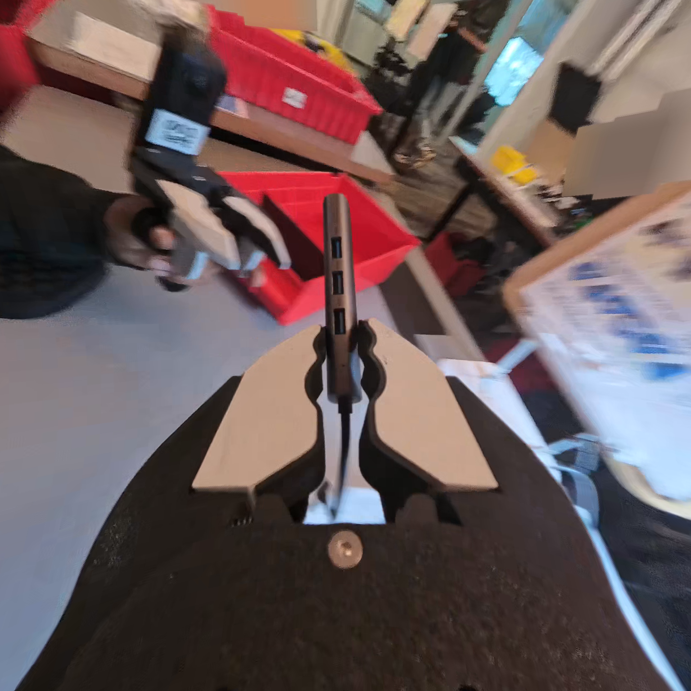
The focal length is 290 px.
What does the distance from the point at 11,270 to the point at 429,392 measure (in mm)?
417

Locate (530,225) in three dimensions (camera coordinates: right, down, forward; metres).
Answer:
(0.968, -0.626, 1.516)

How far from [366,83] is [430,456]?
4.228 meters

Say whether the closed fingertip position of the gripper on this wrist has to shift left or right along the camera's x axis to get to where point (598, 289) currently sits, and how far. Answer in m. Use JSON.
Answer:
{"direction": "right", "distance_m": 0.321}

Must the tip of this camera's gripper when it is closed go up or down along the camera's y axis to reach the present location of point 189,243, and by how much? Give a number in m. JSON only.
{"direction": "up", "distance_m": 0.067}

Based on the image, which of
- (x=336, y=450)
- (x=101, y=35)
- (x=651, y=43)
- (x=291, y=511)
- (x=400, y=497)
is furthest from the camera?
(x=651, y=43)

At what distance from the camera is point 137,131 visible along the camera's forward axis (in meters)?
0.243

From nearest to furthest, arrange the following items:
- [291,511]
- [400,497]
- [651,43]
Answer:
[400,497] < [291,511] < [651,43]

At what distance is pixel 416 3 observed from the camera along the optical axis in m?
2.159

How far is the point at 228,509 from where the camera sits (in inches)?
2.32

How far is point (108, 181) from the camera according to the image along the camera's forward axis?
0.434 metres

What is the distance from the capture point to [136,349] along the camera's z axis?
1.027 feet

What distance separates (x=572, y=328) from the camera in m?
0.373

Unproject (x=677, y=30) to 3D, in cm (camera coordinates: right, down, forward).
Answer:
(359.4, -340.7, 313.8)

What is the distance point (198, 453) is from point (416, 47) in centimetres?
307.2

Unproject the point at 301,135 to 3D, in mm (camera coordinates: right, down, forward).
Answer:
(-108, -516, 713)

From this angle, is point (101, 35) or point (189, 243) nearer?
point (189, 243)

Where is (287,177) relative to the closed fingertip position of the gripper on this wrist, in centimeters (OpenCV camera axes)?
(-9.4, -26.6, 32.8)

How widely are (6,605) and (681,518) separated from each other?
7.628 ft

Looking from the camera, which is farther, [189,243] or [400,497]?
[189,243]

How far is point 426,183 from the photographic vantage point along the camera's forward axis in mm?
3626

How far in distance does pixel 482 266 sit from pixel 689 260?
1934 millimetres

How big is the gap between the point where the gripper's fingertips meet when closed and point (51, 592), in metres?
0.272

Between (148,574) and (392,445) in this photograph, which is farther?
(392,445)

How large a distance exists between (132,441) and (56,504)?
6.2 cm

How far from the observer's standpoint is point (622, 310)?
0.347 metres

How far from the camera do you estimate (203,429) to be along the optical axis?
7.6 cm
